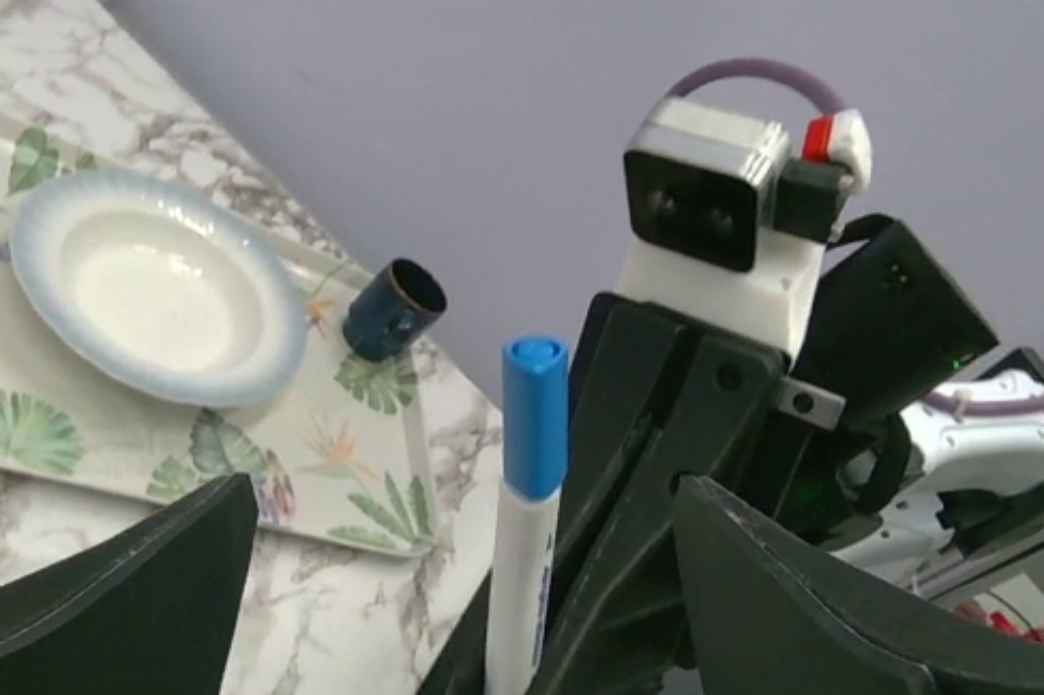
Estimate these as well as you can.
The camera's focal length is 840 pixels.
Q: The dark cup at <395, 309> stays put; if you carried the white plate at <146, 277> there, would you move it right or left across the image?
A: Right
Q: The white pen at <532, 359> stays where it is. Does the white plate at <146, 277> need to be moved left or right to reach it?
A: Right
Q: Is the white pen at <532, 359> at a smaller or larger distance from the camera than the dark cup at <395, 309>? Say closer or farther.
A: Closer
Q: The gripper's maximum opening is 4 centimeters. Is the dark cup at <395, 309> narrow enough to go between the fingers?
A: No
